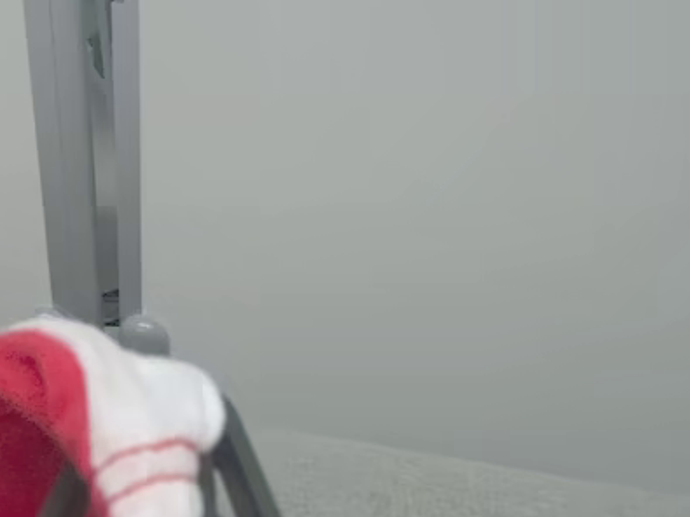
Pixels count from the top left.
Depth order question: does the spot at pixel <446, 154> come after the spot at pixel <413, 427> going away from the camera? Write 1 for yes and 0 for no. 0
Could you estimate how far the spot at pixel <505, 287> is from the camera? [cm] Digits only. 58.8
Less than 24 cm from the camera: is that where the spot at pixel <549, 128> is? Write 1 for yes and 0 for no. 0
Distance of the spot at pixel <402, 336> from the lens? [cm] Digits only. 61.1
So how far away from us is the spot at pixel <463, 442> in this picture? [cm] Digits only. 64.1
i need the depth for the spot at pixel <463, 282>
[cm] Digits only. 59.0
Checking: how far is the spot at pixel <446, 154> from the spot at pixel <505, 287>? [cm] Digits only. 9.7
